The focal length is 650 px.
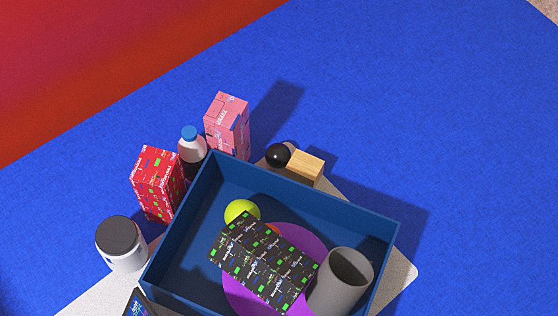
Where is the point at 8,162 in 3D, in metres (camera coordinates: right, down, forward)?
(-0.634, 0.012, 1.514)

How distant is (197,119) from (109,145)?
0.203 m

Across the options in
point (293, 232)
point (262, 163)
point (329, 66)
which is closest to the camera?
point (293, 232)

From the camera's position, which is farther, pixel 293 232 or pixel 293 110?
pixel 293 110

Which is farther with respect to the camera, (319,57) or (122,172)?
(319,57)

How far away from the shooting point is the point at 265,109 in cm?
147.9

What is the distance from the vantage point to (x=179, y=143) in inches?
50.12

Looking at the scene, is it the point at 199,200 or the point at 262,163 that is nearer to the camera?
the point at 199,200

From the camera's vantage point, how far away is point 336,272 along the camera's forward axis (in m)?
1.239

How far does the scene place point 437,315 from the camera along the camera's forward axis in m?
1.263

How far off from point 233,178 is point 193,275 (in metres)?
0.218

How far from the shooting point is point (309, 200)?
51.04 inches

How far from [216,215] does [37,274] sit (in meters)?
0.372

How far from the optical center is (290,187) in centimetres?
128.1

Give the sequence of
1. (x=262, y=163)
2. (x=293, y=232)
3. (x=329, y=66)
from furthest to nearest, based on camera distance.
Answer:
(x=329, y=66), (x=262, y=163), (x=293, y=232)

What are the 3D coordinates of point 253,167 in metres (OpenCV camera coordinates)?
(-0.051, 0.019, 1.276)

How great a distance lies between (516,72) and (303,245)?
684mm

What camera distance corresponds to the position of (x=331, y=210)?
1296 mm

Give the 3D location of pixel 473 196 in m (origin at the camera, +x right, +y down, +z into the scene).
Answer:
(0.417, 0.083, 1.384)

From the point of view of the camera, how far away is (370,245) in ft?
4.343

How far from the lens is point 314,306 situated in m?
1.188

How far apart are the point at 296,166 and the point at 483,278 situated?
0.439 metres

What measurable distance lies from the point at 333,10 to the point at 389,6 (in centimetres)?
14.1
